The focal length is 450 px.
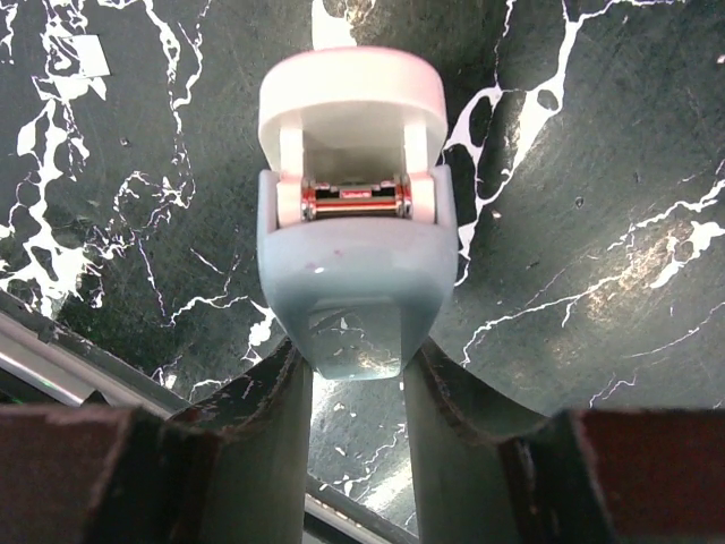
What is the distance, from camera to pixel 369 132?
0.095 metres

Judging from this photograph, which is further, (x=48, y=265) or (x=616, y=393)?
(x=48, y=265)

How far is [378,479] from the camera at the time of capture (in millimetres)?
221

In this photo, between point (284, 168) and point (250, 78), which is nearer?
point (284, 168)

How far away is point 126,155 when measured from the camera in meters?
0.164

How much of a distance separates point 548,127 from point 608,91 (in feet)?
0.059

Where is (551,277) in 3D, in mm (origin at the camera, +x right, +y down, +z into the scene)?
(64, 0, 155)

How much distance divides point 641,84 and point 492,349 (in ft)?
0.329

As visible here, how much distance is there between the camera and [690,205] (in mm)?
136

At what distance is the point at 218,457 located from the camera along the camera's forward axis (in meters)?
0.050

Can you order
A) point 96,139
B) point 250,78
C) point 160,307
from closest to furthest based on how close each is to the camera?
point 250,78, point 96,139, point 160,307

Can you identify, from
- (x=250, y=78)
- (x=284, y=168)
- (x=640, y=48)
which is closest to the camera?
(x=284, y=168)

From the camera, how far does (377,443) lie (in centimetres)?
20.9

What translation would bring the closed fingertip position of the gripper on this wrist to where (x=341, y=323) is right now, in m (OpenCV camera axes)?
(-0.004, -0.009, -0.054)

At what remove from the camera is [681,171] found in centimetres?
13.2

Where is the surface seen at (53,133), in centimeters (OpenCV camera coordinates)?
(-11.8, -5.4, 16.5)

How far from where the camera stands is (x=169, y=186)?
6.55 inches

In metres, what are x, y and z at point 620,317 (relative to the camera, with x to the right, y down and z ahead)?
(0.090, 0.015, 0.157)

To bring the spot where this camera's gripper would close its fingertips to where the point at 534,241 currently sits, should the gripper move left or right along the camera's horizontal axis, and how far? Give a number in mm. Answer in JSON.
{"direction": "right", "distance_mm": 58}

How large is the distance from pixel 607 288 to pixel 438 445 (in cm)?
10.1

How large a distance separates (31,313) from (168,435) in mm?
252

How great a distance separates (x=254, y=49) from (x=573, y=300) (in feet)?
0.448

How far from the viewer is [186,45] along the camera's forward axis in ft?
0.464

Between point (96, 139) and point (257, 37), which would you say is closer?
point (257, 37)

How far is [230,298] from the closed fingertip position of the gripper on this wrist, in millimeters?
67

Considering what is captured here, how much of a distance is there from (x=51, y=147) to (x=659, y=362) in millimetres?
243

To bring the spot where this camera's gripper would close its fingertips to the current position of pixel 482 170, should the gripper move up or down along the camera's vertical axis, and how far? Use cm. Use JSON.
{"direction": "up", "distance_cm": 5.4}
